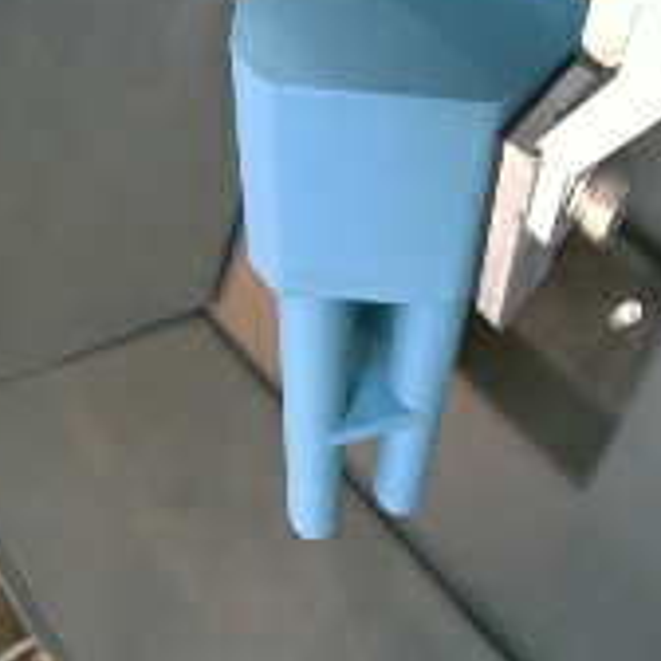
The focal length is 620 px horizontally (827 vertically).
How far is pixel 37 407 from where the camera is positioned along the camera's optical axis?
51.5cm

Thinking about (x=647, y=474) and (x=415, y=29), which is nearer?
(x=415, y=29)

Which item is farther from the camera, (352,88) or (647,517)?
(647,517)

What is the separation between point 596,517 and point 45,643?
38.1 centimetres

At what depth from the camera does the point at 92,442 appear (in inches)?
19.64

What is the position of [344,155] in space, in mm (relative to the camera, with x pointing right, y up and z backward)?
(3, 25, -114)

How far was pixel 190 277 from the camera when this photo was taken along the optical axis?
1.657 ft

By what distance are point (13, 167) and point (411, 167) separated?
1.388ft

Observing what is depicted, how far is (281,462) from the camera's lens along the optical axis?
0.475m

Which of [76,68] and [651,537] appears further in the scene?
[76,68]

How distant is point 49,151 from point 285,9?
15.51 inches

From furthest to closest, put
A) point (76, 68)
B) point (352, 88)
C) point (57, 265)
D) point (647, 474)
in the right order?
point (57, 265) → point (76, 68) → point (647, 474) → point (352, 88)

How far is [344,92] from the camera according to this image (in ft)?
0.346

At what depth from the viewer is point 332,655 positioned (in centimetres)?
42.6

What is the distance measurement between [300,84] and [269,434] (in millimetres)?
392

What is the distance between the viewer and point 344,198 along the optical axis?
0.121 m

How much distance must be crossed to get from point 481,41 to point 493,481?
1.082 feet

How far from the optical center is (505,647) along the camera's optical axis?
0.422m

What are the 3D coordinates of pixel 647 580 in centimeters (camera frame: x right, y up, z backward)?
(19.0, -11.3, -36.2)

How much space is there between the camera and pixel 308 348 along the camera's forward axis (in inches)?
6.12

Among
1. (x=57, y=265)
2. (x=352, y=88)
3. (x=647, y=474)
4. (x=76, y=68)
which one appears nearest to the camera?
(x=352, y=88)

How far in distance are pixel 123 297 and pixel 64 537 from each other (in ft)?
0.470

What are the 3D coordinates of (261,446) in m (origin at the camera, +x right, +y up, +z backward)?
(-0.052, -0.067, -0.481)
